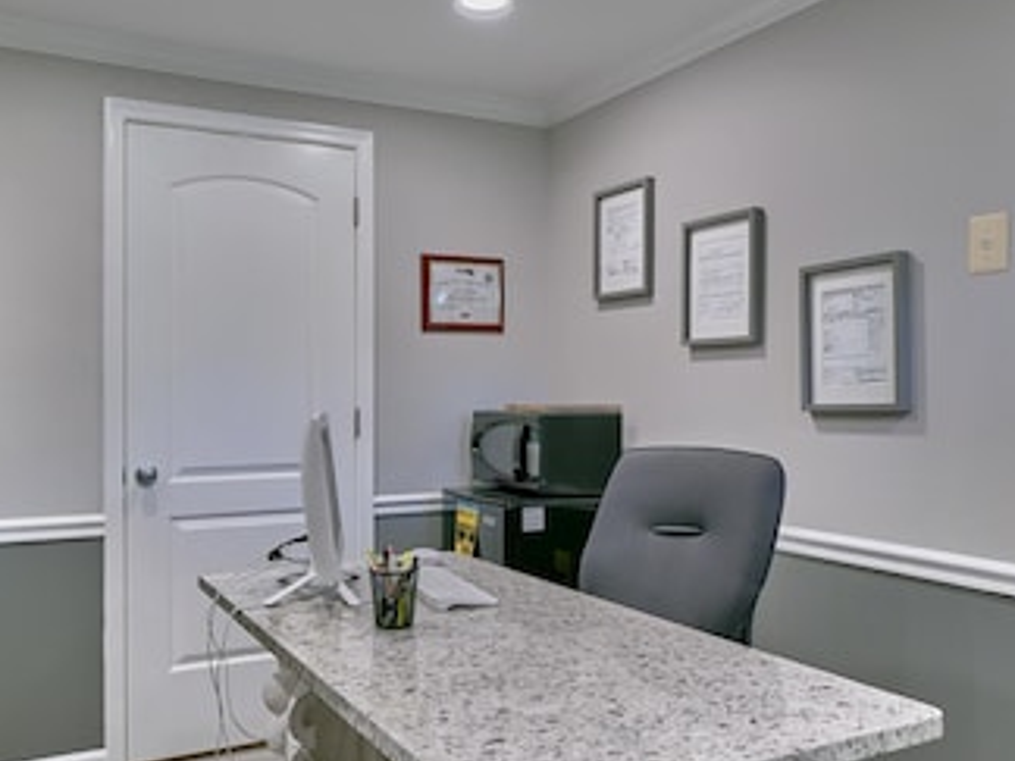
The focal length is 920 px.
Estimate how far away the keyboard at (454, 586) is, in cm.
182.3
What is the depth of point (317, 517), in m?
1.797
